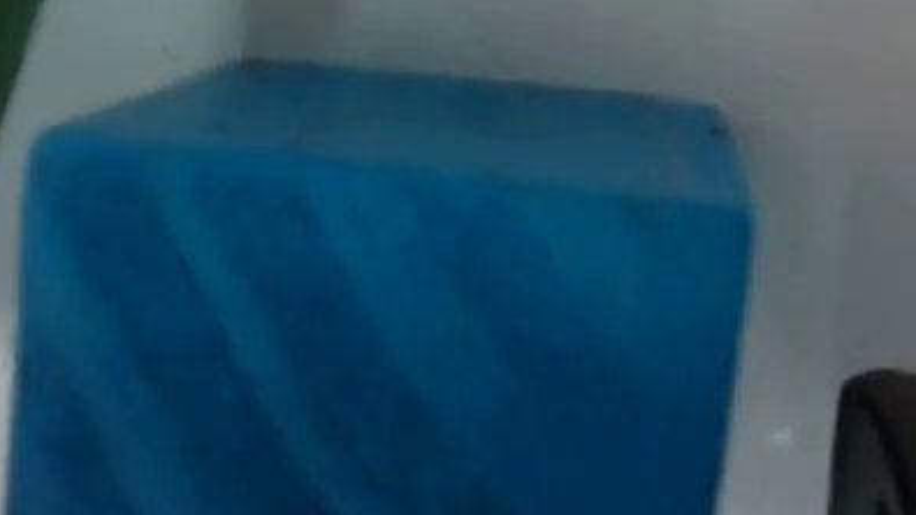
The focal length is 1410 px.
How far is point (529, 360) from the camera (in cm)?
9.4
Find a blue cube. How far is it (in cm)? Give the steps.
Position in the image: (381, 339)
Edges: (22, 335), (738, 335)
Span in the image = 738 - 22 = 716 px
True span: about 5.0 cm
Depth = focal length * true span / span in the image = 1410 * 5.0 / 716 = 9.8 cm
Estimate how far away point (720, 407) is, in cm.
9.3
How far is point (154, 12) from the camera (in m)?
0.152
